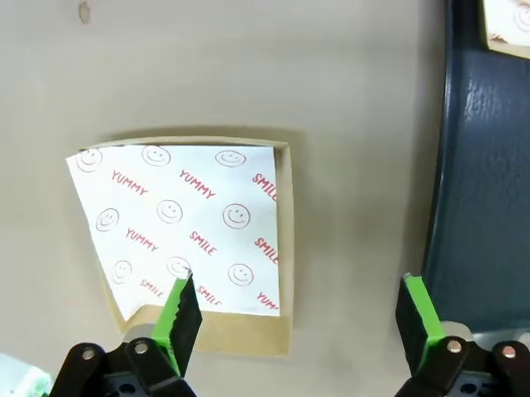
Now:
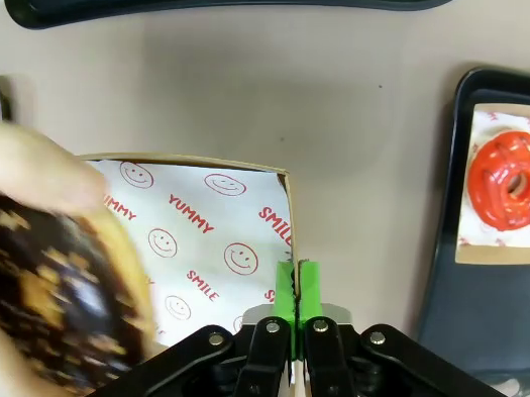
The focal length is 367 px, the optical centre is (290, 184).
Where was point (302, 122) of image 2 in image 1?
out of view
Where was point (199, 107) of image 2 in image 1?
out of view
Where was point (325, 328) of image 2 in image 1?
on the gripper
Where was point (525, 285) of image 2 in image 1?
out of view
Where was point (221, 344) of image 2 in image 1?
on the gripper
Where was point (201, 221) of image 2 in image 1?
moved
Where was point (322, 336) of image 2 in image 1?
on the gripper
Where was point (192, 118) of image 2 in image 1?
out of view
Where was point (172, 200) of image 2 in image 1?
moved
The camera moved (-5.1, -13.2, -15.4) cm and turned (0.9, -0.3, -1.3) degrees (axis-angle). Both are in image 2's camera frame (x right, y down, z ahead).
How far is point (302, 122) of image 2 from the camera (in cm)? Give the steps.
In image 1: out of view, so can't triangulate
Depth: about 32.8 cm
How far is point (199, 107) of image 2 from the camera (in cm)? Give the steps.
In image 1: out of view, so can't triangulate
Depth: about 33.3 cm
